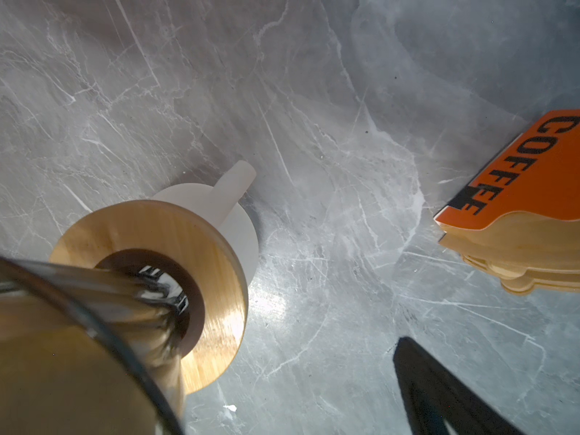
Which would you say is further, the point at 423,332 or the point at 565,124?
the point at 423,332

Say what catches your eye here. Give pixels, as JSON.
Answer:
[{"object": "coffee filter", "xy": [31, 358]}]

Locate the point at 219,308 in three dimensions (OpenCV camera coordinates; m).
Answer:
(-0.035, 0.041, 0.118)

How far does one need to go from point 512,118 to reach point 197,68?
251 mm

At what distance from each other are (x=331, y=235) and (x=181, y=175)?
137 millimetres

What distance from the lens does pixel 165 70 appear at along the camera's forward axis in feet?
0.59

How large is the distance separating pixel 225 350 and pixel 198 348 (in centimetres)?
1.3

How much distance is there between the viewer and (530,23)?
188 millimetres

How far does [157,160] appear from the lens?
19.6 centimetres

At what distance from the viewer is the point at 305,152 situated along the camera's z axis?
20.0cm

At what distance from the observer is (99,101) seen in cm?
18.4

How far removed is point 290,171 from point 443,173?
127mm

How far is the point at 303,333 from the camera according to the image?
23.7cm

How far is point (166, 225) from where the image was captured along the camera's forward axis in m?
0.11

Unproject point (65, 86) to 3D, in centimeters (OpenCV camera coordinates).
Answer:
(-17.8, -9.7, 18.0)

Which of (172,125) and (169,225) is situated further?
(172,125)

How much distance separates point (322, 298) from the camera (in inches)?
9.05

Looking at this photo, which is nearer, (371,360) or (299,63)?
(299,63)
